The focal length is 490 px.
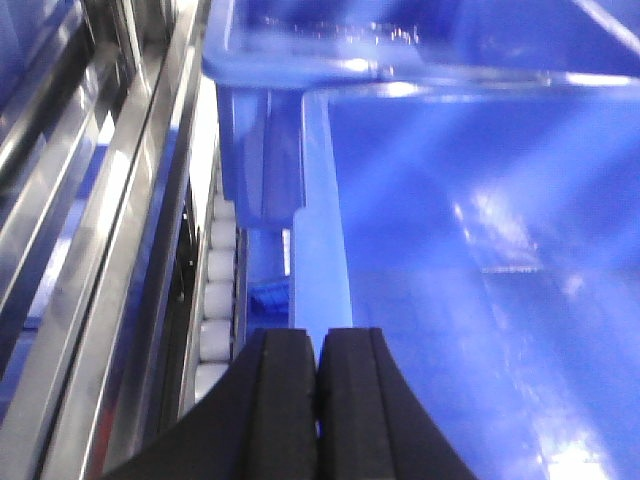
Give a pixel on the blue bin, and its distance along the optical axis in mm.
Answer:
(480, 251), 419 mm

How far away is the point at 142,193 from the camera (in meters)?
0.458

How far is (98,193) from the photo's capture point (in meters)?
0.446

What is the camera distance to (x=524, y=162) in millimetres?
350

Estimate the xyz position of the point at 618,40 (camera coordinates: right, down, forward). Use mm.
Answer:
(261, -148, 415)

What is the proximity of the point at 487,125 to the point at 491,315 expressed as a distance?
161 millimetres

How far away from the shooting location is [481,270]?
42.8cm

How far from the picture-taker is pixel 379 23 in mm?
753

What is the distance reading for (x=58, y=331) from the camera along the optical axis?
0.348 meters

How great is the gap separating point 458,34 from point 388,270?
45.3 cm

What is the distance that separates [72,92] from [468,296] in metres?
0.537

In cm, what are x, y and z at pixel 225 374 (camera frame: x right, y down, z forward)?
(-1.5, 3.0, 9.5)

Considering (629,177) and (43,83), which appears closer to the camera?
(629,177)

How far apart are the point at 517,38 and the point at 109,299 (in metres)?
0.502

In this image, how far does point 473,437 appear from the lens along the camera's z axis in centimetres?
33.1

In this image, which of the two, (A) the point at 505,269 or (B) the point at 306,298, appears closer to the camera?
(B) the point at 306,298

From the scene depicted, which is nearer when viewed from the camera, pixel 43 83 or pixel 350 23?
pixel 43 83

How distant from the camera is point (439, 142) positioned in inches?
13.11
